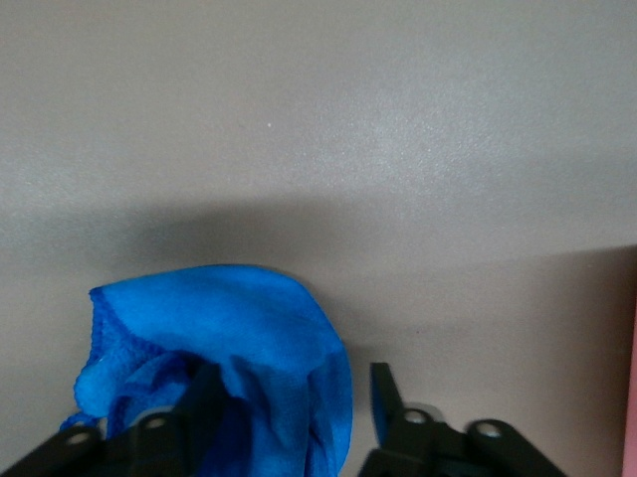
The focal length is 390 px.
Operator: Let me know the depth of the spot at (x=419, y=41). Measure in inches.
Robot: About 6.7 inches
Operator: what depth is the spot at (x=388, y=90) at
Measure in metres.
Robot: About 0.173 metres
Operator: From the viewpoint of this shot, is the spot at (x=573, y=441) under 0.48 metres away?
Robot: Yes
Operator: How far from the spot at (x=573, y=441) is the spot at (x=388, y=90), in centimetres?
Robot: About 19.8 centimetres
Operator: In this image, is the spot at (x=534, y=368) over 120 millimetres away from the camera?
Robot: Yes
